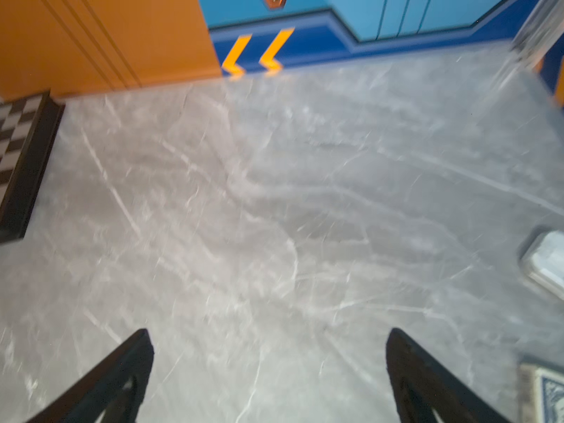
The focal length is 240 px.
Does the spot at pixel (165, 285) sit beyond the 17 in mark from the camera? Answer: no
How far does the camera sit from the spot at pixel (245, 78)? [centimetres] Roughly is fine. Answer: About 48 cm from the camera.
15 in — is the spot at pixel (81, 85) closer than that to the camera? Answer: no
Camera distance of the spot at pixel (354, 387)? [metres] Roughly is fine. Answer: Roughly 0.26 m from the viewpoint.
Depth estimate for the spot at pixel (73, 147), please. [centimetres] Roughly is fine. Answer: Roughly 45 cm from the viewpoint.
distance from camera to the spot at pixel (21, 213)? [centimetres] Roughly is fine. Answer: Roughly 38 cm.
